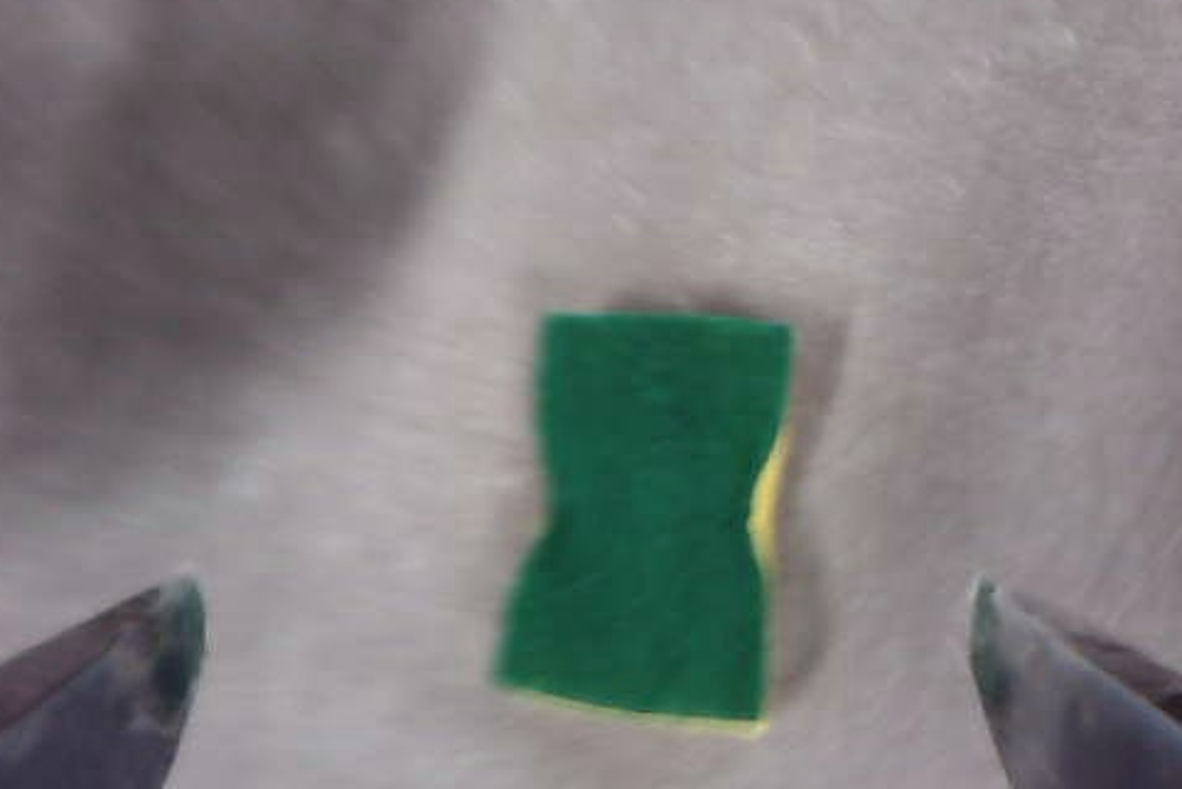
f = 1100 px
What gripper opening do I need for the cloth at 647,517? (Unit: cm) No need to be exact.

My estimate is 6 cm.

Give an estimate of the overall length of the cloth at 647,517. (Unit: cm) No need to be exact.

It comes to about 10 cm.

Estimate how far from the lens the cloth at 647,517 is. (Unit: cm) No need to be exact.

Looks like 27 cm.

